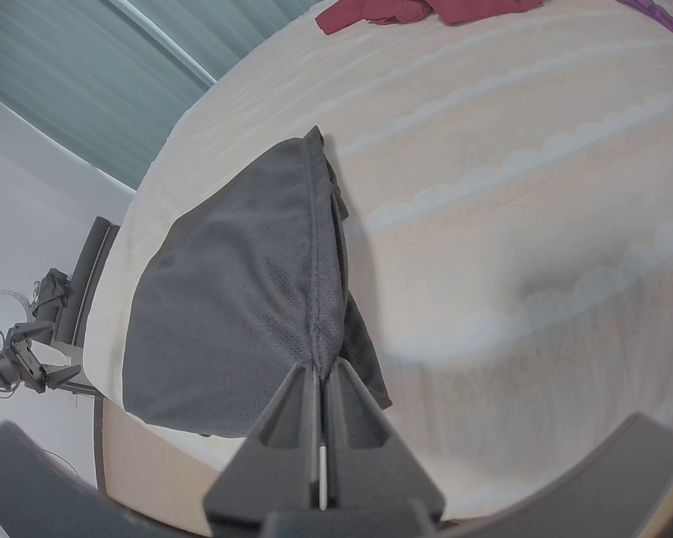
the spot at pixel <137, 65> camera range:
791 millimeters
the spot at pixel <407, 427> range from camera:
90 millimeters
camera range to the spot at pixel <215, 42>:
853 millimeters
